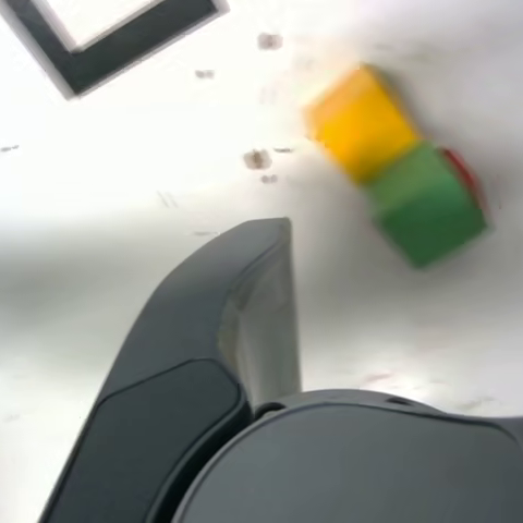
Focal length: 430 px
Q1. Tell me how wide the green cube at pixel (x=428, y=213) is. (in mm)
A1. Probably around 39 mm.

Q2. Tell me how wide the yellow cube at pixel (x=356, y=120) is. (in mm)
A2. Probably around 38 mm.

